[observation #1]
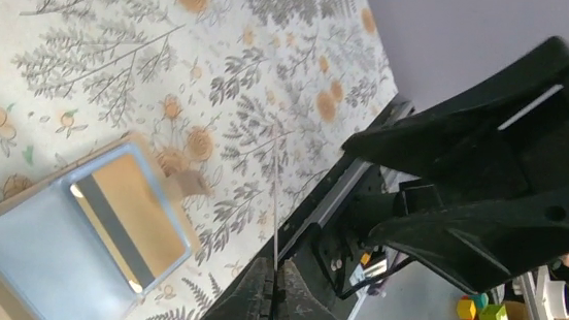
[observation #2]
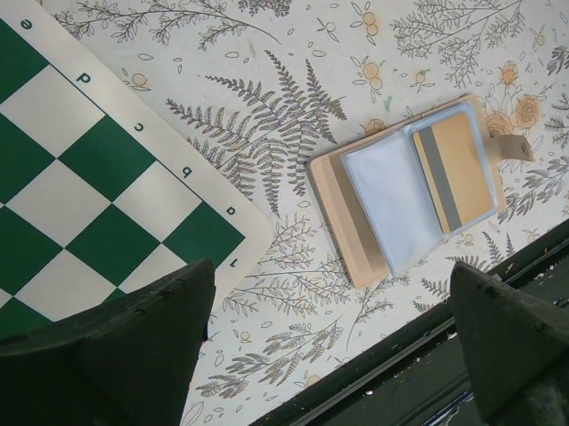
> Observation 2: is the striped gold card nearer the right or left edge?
right
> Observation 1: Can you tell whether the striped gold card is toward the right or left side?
left
